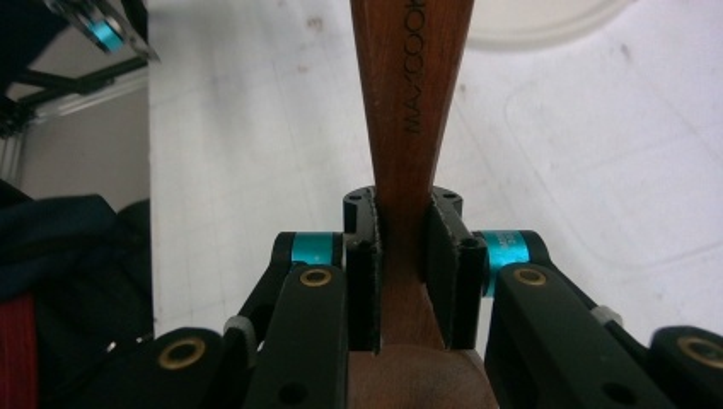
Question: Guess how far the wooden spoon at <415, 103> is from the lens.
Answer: 75 millimetres

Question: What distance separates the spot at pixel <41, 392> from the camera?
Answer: 309 millimetres

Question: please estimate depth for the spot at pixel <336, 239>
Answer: 86 millimetres

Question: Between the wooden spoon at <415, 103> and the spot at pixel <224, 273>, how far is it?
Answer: 217 millimetres

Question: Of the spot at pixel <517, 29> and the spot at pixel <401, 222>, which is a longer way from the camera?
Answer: the spot at pixel <517, 29>

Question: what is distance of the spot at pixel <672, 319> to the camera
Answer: 194 millimetres

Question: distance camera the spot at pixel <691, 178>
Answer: 222 millimetres

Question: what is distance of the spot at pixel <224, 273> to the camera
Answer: 253 millimetres

